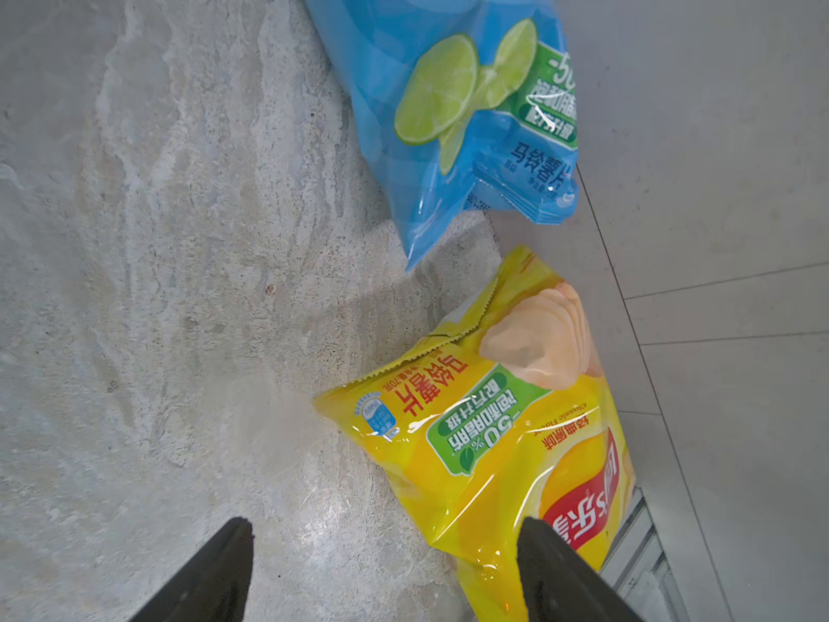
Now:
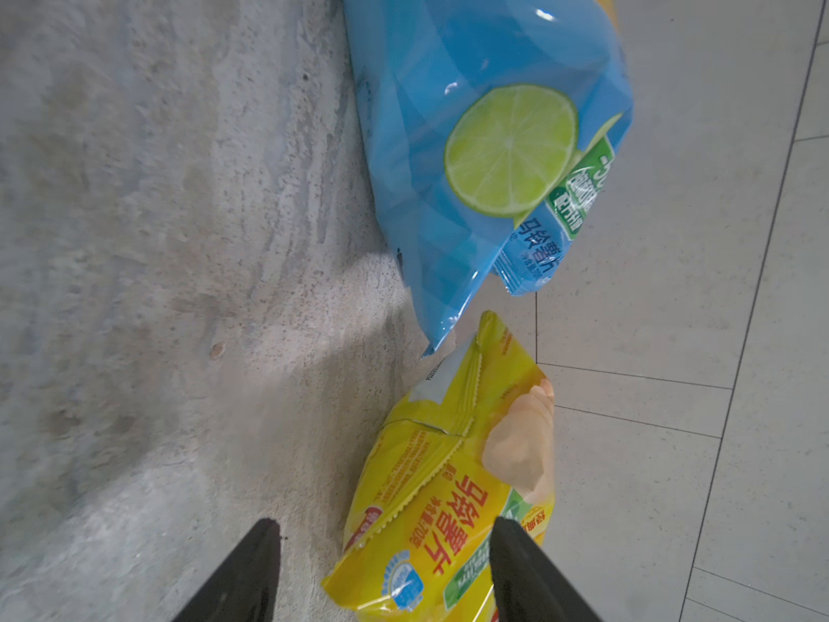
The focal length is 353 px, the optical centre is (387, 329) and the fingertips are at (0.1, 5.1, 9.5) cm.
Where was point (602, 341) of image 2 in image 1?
[686, 250]
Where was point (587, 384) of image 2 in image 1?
[689, 306]
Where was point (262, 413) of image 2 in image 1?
[308, 333]
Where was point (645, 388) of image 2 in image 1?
[765, 288]
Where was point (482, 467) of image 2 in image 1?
[476, 354]
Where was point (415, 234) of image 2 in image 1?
[387, 182]
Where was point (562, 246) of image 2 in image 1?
[562, 156]
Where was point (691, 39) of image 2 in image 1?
out of view
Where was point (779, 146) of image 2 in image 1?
out of view
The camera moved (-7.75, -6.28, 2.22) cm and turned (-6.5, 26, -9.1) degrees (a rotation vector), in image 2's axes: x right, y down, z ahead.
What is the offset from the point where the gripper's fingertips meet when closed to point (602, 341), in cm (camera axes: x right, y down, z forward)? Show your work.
Match in image 1: (686, 250)
Lens distortion: small
Corrected for the turn = (686, 250) rotated by (6.5, -26, 9.1) degrees = (490, 257)
Disparity in x = 490 - 602 = -112 px
Pixels from centre = 490 - 387 = 103 px
Depth = (focal length * move right - pixels from centre * move ahead) / disparity = (353 * (-7.75) - 103 * 2.22) / (-112) = (-2735.75 - 228.66) / (-112) = -2964.41 / (-112) = 26.5 cm
Right of the camera = (x - centre x) * depth / focal length = (602 - 387) * 26.5 / 353 = 16.1 cm
Down from the camera = (y - centre y) * depth / focal length = (341 - 329) * 26.5 / 353 = 0.9 cm
From the fingertips = (right, down, depth) - fingertips = (16.1, 0.9, 26.5) - (0.1, 5.1, 9.5) = (16.0, -4.2, 17.0) cm
Between the fingers? no
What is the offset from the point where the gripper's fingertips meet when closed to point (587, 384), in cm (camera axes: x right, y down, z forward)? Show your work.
Match in image 1: (689, 306)
Lens distortion: small
Corrected for the turn = (689, 306) rotated by (6.5, -26, 9.1) degrees = (483, 301)
Disparity in x = 483 - 587 = -104 px
Pixels from centre = 483 - 387 = 96 px
Depth = (focal length * move right - pixels from centre * move ahead) / disparity = (353 * (-7.75) - 96 * 2.22) / (-104) = (-2735.75 - 213.12) / (-104) = -2948.87 / (-104) = 28.4 cm
Right of the camera ≈ 16.2 cm
Down from the camera ≈ 4.1 cm
From the fingertips = (right, down, depth) - fingertips = (16.2, 4.1, 28.4) - (0.1, 5.1, 9.5) = (16.1, -1.0, 18.9) cm
Between the fingers? no
